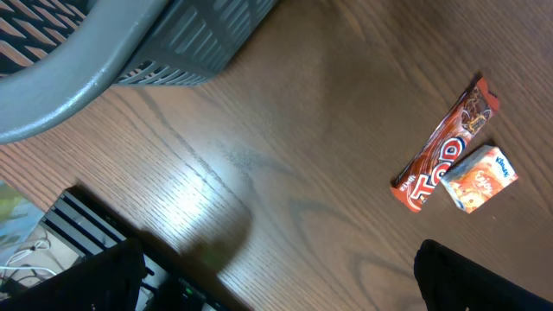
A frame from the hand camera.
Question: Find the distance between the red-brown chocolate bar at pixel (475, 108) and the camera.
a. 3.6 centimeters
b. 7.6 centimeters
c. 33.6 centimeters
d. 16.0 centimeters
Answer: c

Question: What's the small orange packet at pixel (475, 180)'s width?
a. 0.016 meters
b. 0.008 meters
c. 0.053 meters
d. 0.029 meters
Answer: c

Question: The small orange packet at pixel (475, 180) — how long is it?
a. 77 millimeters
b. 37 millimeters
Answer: a

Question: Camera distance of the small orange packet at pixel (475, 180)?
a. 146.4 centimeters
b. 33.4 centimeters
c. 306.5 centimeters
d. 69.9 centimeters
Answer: b

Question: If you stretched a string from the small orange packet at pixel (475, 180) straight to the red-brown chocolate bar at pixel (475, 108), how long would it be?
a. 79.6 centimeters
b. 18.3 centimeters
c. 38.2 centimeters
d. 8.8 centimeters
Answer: d

